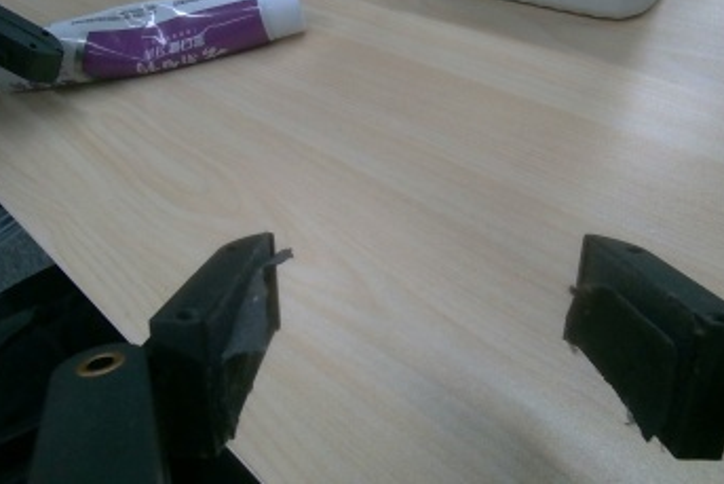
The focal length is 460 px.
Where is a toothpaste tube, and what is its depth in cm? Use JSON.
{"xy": [140, 39], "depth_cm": 25.1}
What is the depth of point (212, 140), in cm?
22.9
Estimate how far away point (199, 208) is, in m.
0.201
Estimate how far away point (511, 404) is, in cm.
13.5
